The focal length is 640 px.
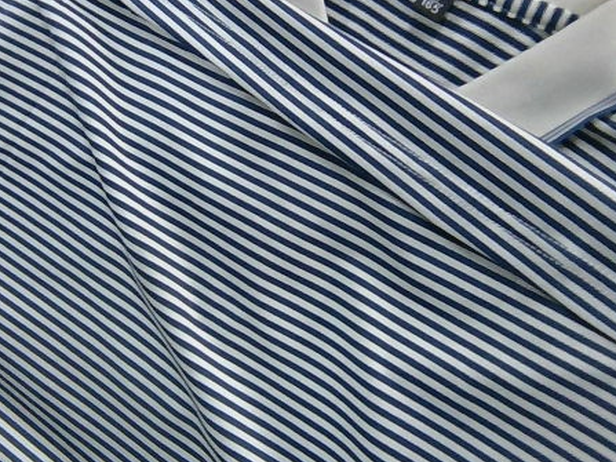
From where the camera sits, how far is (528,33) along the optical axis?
28.3 cm

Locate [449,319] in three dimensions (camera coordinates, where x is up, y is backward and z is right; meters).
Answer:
(-0.039, -0.285, 0.062)

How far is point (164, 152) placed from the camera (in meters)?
0.323

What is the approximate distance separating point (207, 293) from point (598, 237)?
6.92 inches

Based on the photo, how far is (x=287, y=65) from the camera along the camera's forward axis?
0.301 metres

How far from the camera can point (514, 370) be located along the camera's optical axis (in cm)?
27.5

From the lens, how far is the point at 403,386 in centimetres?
28.4

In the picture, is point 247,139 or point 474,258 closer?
point 474,258

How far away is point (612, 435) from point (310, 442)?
125mm

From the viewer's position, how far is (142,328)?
12.72 inches

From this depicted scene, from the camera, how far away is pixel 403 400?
28.4 centimetres

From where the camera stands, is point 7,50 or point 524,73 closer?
point 524,73

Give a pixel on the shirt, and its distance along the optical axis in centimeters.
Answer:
(273, 272), 30.6 centimeters

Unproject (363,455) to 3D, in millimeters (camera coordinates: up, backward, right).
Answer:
(-100, -287, 24)

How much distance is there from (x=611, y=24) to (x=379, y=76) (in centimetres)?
9.5

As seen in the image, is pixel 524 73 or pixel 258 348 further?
pixel 258 348

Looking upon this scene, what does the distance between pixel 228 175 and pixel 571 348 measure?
171mm

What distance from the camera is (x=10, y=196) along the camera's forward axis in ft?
1.142
